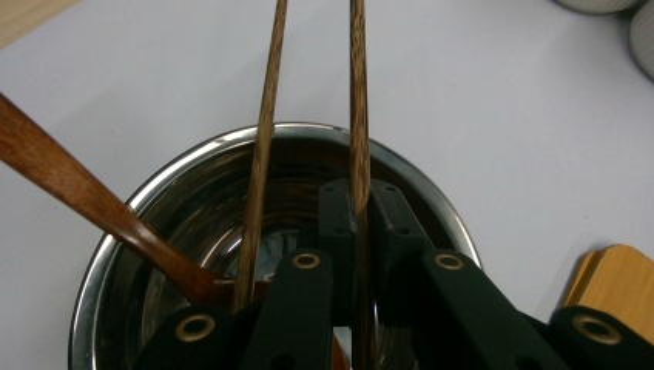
### Find the distance between the wooden spoon near (70, 185) and the surface at (23, 79). I need it in centimetres. Just the number.
14.1

### Guess how far the wooden spoon near (70, 185) is from the lens. I need it in centimetres. Just the number.
10.6

### Tell me how far into the scene the surface at (488, 355) sits, measured from the camera. I need it in centimetres. Just the number.
4.7

### From the camera's point of view, how much farther is the surface at (23, 79) than the surface at (51, 165), in centimetres? Just the number.
8.8

### I need the actual distance from the surface at (614, 16) to the surface at (84, 256), not the on-screen one. I need it in centimetres. Just the number.
36.6

### I need the actual distance from the surface at (429, 131) to the surface at (17, 63), not the on-screen one. I need it in centimetres. Just the number.
24.5

